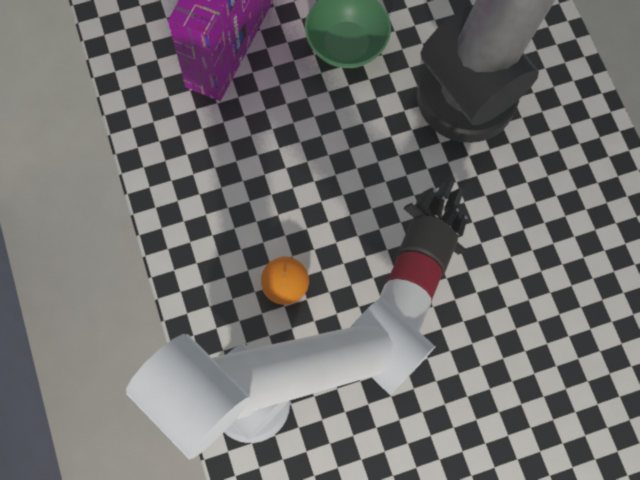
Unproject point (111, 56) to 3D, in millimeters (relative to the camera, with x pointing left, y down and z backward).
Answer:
(289, -255, -1235)

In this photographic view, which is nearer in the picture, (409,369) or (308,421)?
(409,369)

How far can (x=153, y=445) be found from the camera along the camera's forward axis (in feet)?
6.051

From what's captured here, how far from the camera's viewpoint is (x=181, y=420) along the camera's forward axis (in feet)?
2.385

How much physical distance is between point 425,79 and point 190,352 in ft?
1.957

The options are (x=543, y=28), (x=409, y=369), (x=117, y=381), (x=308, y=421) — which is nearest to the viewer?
(x=409, y=369)

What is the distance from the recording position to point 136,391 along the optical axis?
2.436ft

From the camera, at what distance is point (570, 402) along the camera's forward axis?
110.1 cm

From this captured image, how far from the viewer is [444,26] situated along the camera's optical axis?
3.614ft

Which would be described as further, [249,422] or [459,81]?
[459,81]

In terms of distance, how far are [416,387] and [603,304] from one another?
10.47 inches

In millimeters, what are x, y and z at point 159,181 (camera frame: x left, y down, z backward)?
(213, -78, -1180)

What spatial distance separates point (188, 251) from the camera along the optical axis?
45.32 inches

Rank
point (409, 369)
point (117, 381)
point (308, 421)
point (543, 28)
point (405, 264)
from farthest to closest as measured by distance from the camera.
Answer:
point (117, 381) → point (543, 28) → point (308, 421) → point (405, 264) → point (409, 369)

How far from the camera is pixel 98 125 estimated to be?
206.1 cm

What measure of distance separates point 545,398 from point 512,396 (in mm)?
41

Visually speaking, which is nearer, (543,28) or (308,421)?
(308,421)

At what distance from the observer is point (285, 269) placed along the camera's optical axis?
108.9 cm

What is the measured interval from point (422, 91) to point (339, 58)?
13.1 centimetres

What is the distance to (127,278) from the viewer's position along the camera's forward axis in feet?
6.403

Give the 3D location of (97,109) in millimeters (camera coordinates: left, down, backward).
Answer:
(519, -304, -2073)

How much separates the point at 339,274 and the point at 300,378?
13.09 inches

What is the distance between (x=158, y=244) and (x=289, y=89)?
28.0cm
